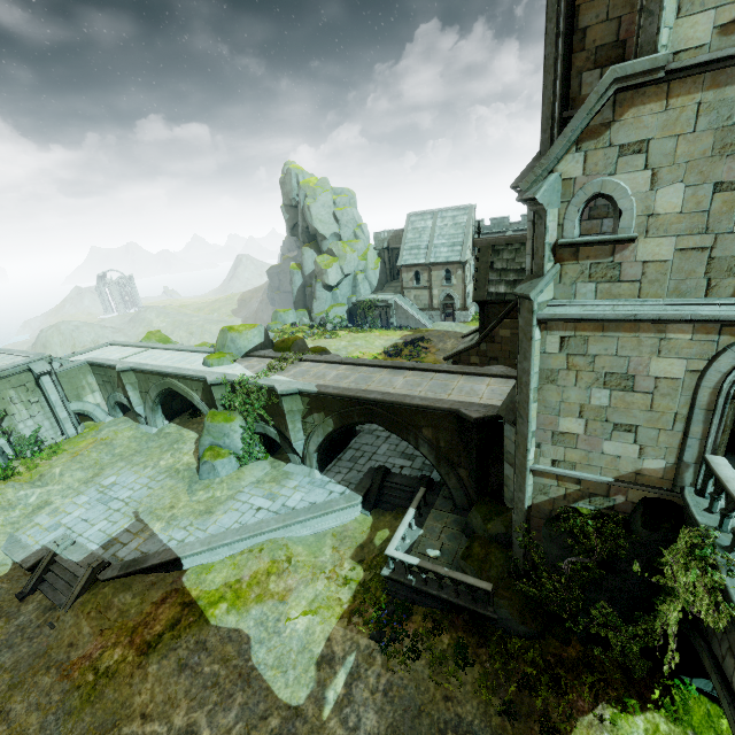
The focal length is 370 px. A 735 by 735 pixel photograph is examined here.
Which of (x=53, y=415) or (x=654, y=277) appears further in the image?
(x=53, y=415)

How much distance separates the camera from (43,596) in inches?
606

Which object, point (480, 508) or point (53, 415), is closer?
point (480, 508)

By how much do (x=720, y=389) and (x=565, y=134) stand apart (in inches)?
249

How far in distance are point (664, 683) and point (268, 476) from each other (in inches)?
660

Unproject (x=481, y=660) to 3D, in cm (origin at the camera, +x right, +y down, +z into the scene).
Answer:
(347, 891, 1116)

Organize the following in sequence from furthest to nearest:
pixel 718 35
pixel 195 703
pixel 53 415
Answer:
pixel 53 415 → pixel 195 703 → pixel 718 35

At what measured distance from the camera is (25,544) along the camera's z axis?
56.0 ft

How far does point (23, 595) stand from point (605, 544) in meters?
22.0

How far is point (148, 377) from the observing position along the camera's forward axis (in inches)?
954

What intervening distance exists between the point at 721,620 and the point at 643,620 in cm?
471

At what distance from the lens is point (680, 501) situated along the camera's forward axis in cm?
920

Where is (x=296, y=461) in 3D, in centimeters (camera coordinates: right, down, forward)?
(-381, 505, 1981)

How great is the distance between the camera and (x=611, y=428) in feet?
30.7

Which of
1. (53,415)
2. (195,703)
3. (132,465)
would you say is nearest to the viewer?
(195,703)

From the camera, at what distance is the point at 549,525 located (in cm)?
1067

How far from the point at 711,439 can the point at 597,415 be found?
87.6 inches

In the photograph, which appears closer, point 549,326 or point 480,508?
point 549,326

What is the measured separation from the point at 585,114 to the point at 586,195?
153cm

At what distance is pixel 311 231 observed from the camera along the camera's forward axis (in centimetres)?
5128

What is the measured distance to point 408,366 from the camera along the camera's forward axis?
18391 mm

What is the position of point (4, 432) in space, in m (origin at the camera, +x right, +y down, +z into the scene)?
(-23.21, 4.14, 23.47)

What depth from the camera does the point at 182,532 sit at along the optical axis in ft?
54.6
